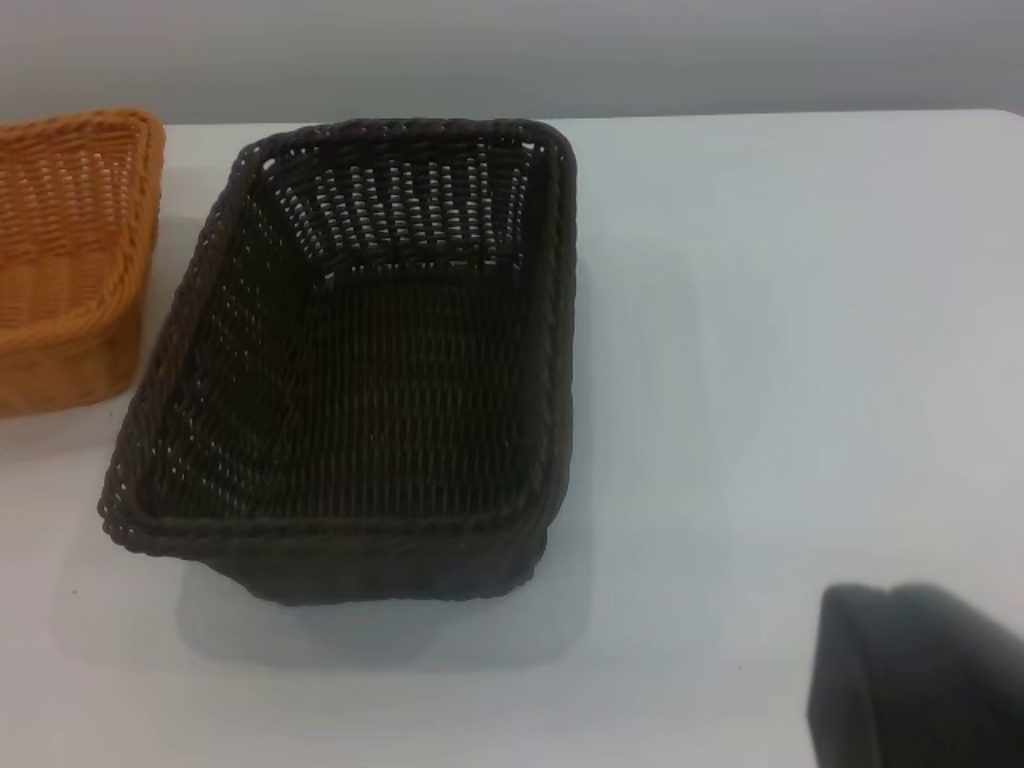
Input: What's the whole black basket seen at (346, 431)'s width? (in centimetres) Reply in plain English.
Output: Edge to edge, the whole black basket seen at (346, 431) spans 18.7 centimetres.
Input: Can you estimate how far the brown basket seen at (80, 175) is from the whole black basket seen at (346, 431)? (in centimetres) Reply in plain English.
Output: As the crow flies, the whole black basket seen at (346, 431) to the brown basket seen at (80, 175) is 24.2 centimetres.
